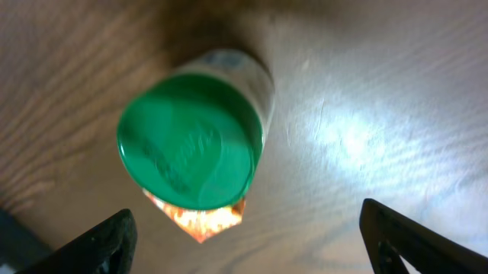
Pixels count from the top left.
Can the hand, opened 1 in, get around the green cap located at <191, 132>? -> No
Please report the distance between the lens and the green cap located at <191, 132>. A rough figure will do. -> Around 0.10 m.
